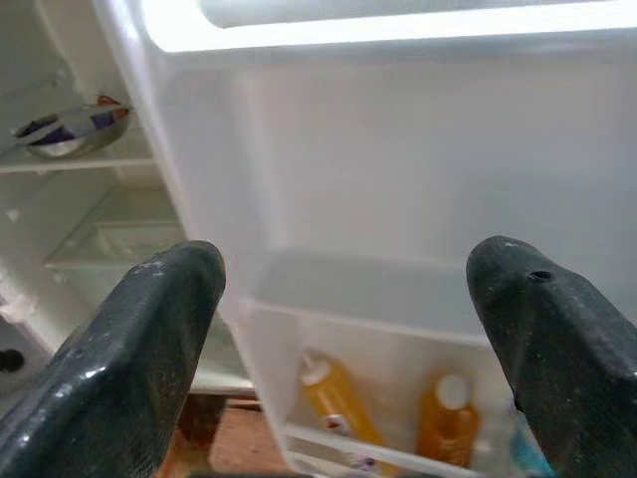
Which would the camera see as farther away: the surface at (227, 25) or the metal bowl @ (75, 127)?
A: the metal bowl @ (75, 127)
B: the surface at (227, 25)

A

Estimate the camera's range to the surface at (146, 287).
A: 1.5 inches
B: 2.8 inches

B

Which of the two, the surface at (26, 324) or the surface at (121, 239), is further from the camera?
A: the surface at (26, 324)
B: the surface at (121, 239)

B

